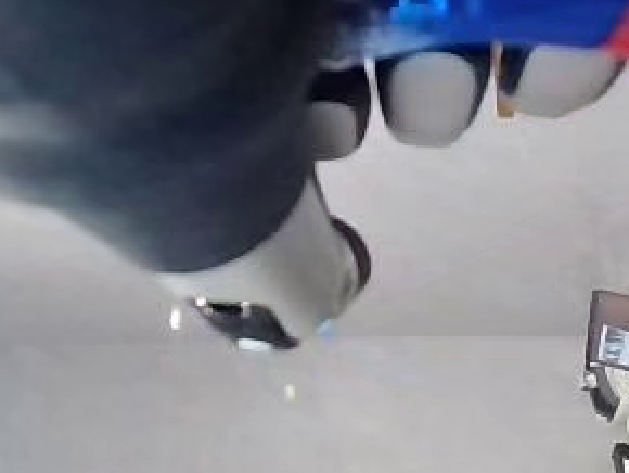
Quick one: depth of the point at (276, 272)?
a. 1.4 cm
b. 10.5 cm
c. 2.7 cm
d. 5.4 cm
b. 10.5 cm
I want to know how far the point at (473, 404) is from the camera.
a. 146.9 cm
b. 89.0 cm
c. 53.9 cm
a. 146.9 cm
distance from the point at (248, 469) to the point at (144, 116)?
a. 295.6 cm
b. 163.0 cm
b. 163.0 cm
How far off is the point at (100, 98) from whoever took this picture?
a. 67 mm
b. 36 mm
a. 67 mm
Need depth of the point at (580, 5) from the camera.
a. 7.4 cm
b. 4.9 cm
a. 7.4 cm
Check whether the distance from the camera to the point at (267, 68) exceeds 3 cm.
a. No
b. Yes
b. Yes
